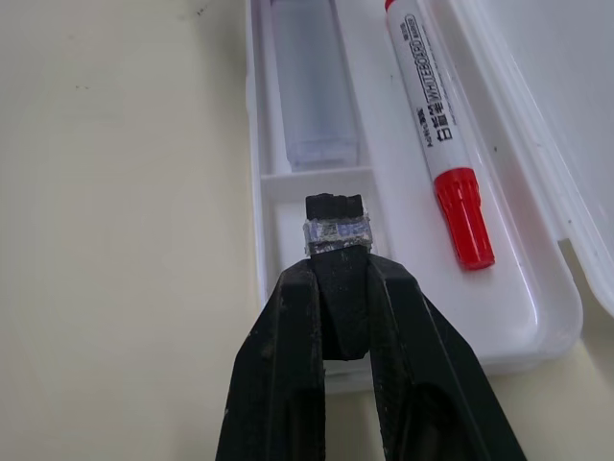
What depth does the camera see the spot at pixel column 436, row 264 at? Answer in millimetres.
143 millimetres
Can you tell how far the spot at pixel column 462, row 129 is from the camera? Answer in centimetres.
16.4 centimetres
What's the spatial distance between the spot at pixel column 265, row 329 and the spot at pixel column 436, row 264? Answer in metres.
0.093 metres
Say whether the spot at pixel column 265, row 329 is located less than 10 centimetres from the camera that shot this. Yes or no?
Yes
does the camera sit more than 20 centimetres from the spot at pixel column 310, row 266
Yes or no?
No
